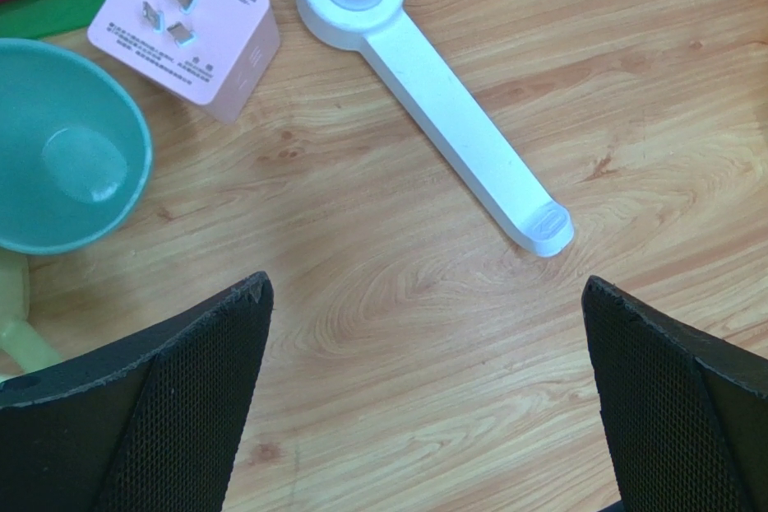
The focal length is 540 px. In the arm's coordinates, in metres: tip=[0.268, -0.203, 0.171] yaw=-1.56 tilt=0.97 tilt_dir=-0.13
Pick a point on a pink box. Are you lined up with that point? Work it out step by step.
Pink box: pixel (185, 25)
Going straight down, the gripper lands at: (371, 276)
Gap right in the picture ≈ -0.091 m
Gap up in the picture ≈ 0.110 m
Picture right, in the arm's axes = (cos(yaw), sin(yaw)) = (cos(-1.56), sin(-1.56)) = (0.011, -1.000)
Picture up, in the arm's axes = (-sin(yaw), cos(yaw)) = (1.000, 0.011)
Move = gap right * picture right + gap up * picture up = -0.091 * (0.011, -1.000) + 0.110 * (1.000, 0.011) = (0.109, 0.092) m
Goal = tip + move = (0.268, -0.203) + (0.109, 0.092) = (0.377, -0.111) m
Distance to move = sqrt(0.109^2 + 0.092^2) = 0.143 m
Lined up (within 0.02 m)? 0.143 >= 0.02, so no
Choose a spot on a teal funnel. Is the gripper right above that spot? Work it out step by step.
Teal funnel: pixel (18, 142)
Going straight down, the gripper lands at: (371, 276)
Gap right in the picture ≈ -0.177 m
Gap up in the picture ≈ 0.064 m
Picture right, in the arm's axes = (cos(yaw), sin(yaw)) = (cos(-1.56), sin(-1.56)) = (0.011, -1.000)
Picture up, in the arm's axes = (-sin(yaw), cos(yaw)) = (1.000, 0.011)
Move = gap right * picture right + gap up * picture up = -0.177 * (0.011, -1.000) + 0.064 * (1.000, 0.011) = (0.062, 0.178) m
Goal = tip + move = (0.268, -0.203) + (0.062, 0.178) = (0.330, -0.025) m
Distance to move = sqrt(0.062^2 + 0.178^2) = 0.188 m
Lined up (within 0.02 m)? 0.188 >= 0.02, so no
